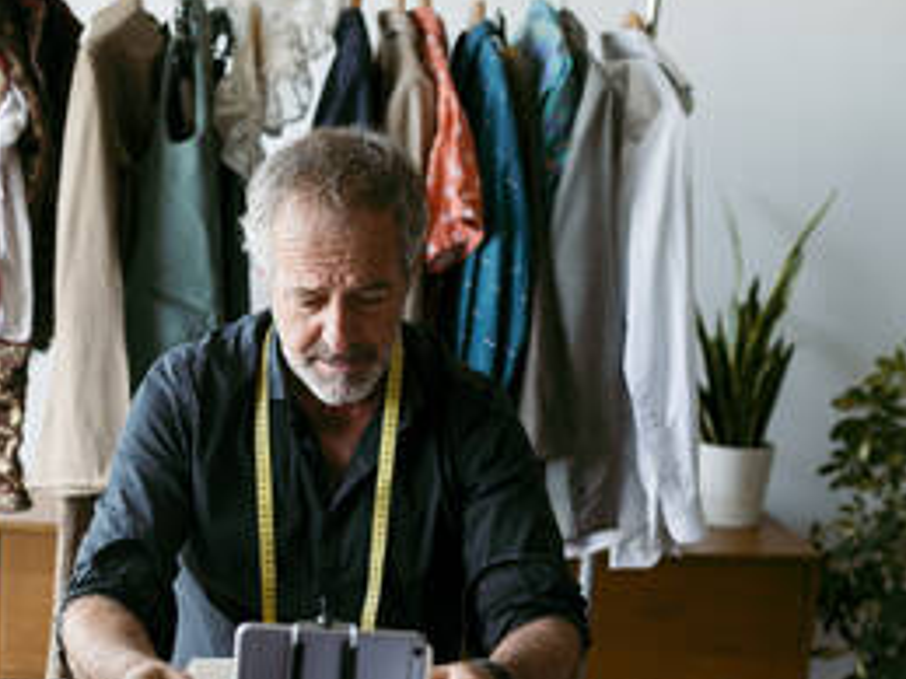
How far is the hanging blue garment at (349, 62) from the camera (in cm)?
256.4
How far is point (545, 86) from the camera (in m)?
2.646
